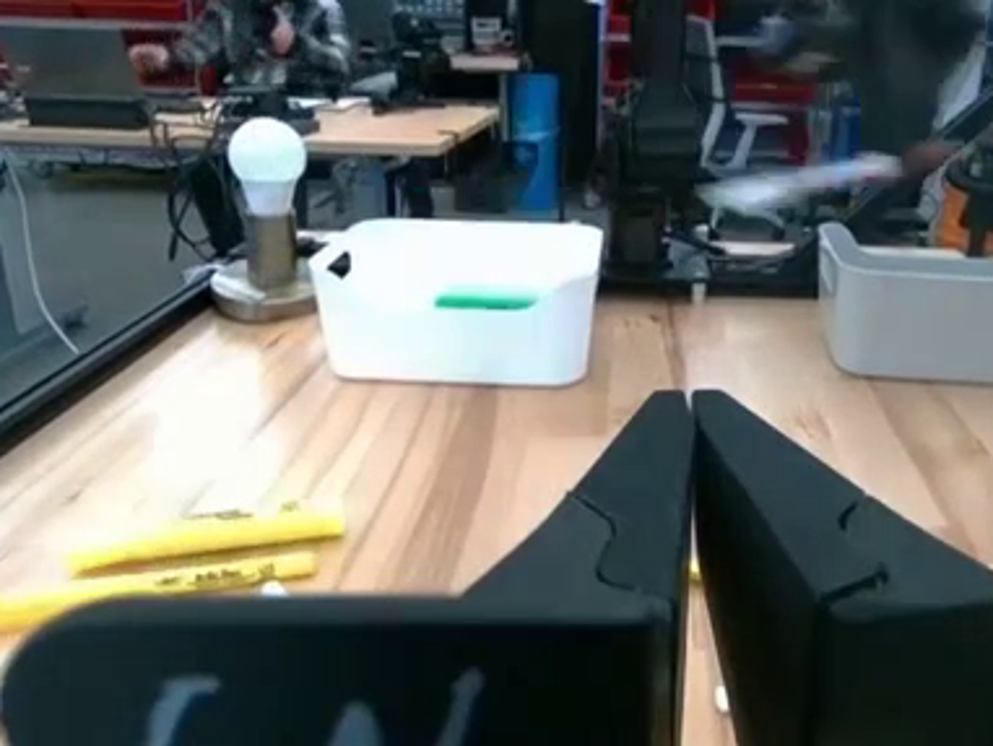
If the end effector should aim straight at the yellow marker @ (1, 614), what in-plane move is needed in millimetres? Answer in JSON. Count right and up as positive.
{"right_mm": -268, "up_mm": -191}
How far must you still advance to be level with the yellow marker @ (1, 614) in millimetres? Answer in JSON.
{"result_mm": 183}
